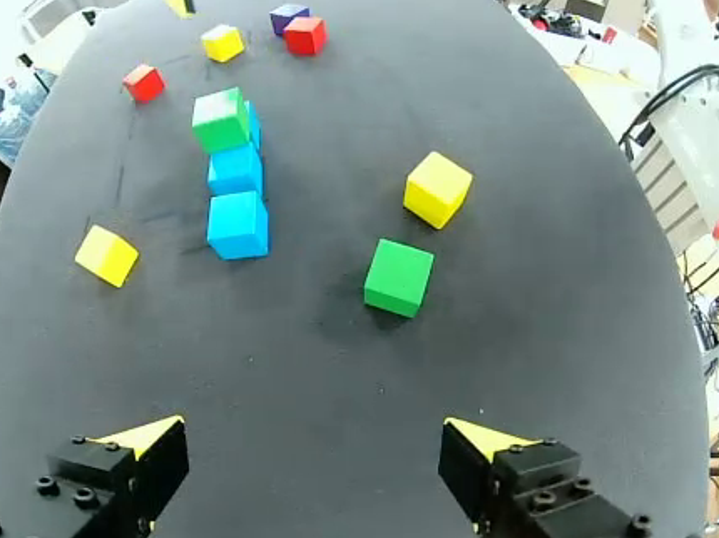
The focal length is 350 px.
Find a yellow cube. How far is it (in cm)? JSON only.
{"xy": [438, 186], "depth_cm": 18.8}
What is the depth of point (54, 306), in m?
0.236
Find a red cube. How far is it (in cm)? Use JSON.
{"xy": [305, 35], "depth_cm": 26.7}
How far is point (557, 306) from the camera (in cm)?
18.4
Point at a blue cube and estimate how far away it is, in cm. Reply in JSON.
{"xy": [238, 224], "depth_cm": 19.8}
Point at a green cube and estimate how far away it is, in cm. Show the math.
Pixel: (398, 278)
Edge pixels: (369, 269), (425, 287)
Apparent size = sqrt((425 - 369)**2 + (287 - 269)**2) = 59 px
Actual size ~ 3.0 cm
Distance = focal length * actual size / apparent size = 350 * 3.0 / 59 = 17.8 cm
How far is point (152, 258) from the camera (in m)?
0.235
